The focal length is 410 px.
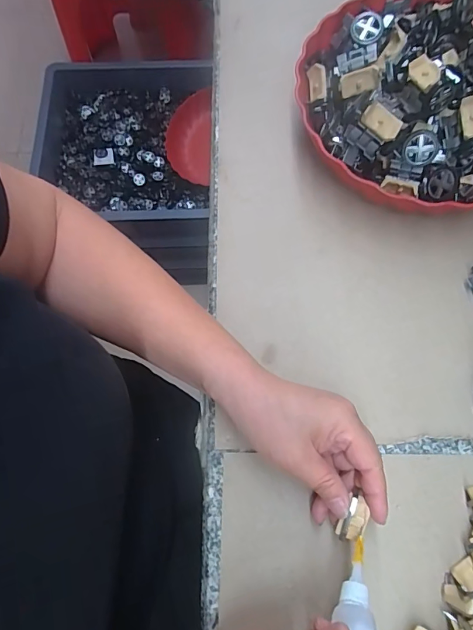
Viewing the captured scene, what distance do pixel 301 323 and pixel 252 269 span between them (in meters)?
0.067

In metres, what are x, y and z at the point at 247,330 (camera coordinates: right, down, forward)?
(0.010, 0.014, 0.349)

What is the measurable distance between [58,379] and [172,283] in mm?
133

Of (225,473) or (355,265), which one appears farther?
(355,265)

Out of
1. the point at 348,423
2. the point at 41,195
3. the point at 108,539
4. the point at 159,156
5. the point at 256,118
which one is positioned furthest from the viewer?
the point at 159,156

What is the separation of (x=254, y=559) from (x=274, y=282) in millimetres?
220

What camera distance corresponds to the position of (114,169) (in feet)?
3.291

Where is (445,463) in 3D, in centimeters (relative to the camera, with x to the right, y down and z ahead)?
(16.4, 11.7, 30.8)

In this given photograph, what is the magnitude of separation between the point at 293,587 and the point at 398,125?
1.193ft

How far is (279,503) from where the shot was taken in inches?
11.94

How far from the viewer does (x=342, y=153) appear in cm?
35.6

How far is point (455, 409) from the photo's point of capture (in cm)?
31.7

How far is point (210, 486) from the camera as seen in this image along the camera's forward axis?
311 mm

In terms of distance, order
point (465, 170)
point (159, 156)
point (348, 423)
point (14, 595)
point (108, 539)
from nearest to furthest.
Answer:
point (14, 595) → point (108, 539) → point (348, 423) → point (465, 170) → point (159, 156)

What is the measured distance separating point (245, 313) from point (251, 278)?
0.112ft

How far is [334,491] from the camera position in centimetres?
26.6

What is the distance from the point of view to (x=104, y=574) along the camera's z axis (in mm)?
223

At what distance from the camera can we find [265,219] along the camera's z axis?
387mm

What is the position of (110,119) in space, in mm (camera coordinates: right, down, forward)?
(-303, -475, 1046)

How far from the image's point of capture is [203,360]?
289 millimetres

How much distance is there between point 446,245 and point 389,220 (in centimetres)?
5.5

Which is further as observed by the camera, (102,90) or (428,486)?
(102,90)
